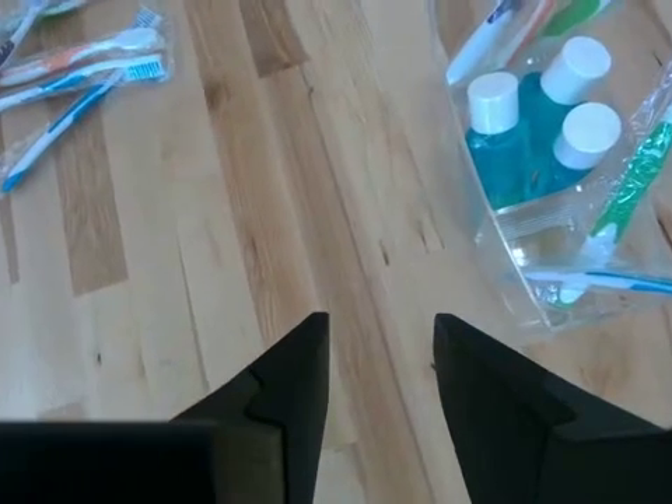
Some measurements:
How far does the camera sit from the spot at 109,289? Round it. approx. 13 in
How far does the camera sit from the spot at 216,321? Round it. approx. 12 in
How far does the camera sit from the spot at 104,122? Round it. approx. 14 in
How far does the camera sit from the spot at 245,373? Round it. approx. 3 in
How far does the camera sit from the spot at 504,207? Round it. approx. 9 in
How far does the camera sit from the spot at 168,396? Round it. approx. 12 in
